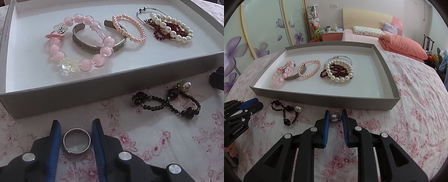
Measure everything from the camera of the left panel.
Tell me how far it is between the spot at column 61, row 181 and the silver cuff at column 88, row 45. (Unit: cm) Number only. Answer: 14
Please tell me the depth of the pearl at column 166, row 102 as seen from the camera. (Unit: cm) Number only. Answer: 15
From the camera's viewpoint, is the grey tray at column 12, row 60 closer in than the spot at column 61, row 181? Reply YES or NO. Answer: NO
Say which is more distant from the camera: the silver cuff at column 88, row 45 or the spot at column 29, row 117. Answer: silver cuff at column 88, row 45
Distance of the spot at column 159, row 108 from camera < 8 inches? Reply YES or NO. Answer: YES
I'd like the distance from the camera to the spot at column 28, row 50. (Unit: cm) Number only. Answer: 17
